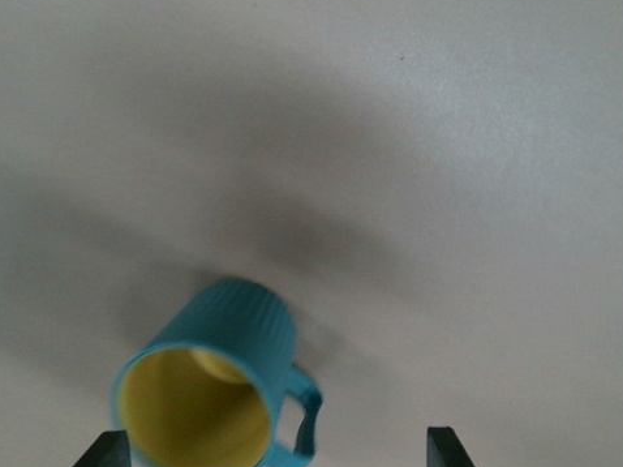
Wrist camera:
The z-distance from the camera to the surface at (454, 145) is 28.5 centimeters.
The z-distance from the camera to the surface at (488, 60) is 27.2 centimeters.
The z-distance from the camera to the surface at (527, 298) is 30.0 centimeters.
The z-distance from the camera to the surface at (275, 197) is 30.4 centimeters.
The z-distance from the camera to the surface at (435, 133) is 28.4 centimeters.
